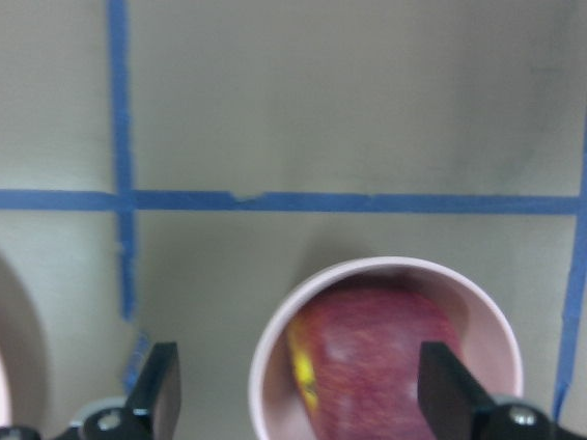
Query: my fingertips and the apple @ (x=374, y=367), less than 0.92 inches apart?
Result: no
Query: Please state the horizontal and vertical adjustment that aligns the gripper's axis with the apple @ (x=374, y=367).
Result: right: 1.3 inches / down: 0.8 inches
